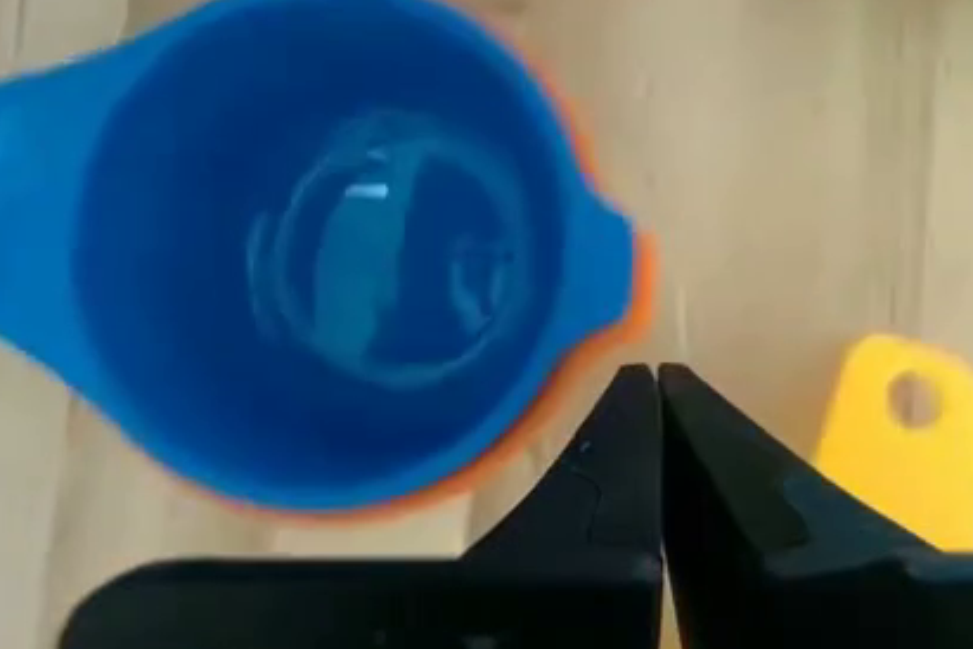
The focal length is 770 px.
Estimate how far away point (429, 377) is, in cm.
15.0
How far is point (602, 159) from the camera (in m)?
0.17
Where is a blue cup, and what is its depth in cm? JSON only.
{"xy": [266, 214], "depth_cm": 14.5}
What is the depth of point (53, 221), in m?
0.11
